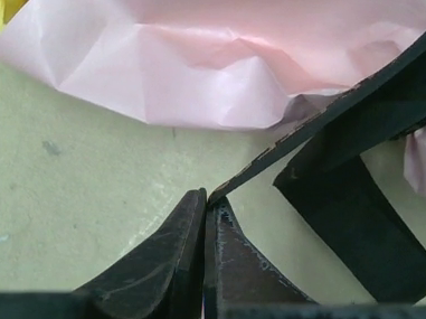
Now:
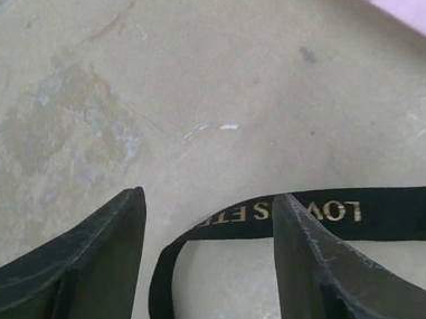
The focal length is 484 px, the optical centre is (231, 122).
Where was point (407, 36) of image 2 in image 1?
hidden
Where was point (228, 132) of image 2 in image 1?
[1, 245]
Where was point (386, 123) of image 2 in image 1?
[137, 199]
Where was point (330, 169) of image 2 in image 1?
[100, 258]
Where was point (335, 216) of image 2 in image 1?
hidden
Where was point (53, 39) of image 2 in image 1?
out of view
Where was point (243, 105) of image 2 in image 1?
[7, 214]
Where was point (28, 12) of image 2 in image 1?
out of view
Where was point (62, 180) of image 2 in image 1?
out of view
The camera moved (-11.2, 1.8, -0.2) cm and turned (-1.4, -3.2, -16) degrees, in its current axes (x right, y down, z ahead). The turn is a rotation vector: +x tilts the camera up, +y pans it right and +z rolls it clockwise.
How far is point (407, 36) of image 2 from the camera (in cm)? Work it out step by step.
In image 1: hidden, so can't triangulate
Estimated depth: about 22.9 cm
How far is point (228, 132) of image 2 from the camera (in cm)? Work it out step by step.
In image 1: (1, 245)
Lens distortion: small
Corrected for the turn = (1, 245) rotated by (1.4, 3.2, 16) degrees = (12, 167)
Shift in x = 12 - 228 = -216 px
Pixels from centre = 12 - 231 = -219 px
Depth = (focal length * move right - pixels from centre * move ahead) / shift = (484 * (-11.2) - (-219) * (-0.2)) / (-216) = (-5420.8 - 43.8) / (-216) = -5464.6 / (-216) = 25.3 cm
